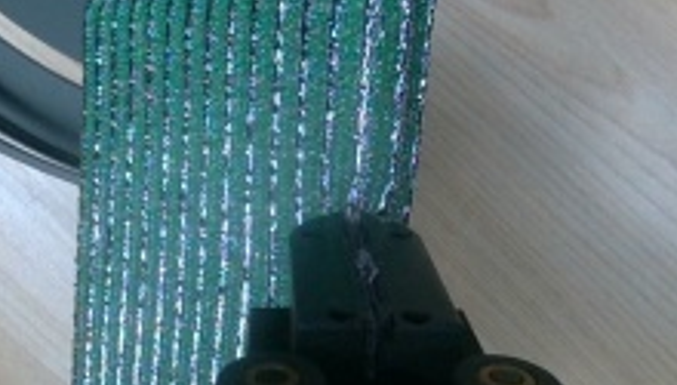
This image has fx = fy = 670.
Q1. Distance from camera to the spot at pixel (340, 84): does it exceed 300 mm?
A1. Nope

Q2. Measure the spot at pixel (284, 251) to the spot at pixel (340, 84), straight line. Give it in millimetres.
A2. 32 mm

Q3. Where along the depth axis is the spot at pixel (284, 251), counting from the camera, in millimetres?
A3. 122 mm

Q4. I want to know how far the spot at pixel (180, 244) is from the spot at pixel (666, 174). Give it in millimetres.
A4. 176 mm

Q5. So how far is the spot at pixel (632, 346) from the spot at pixel (183, 164), in millimetres?
A5. 178 mm

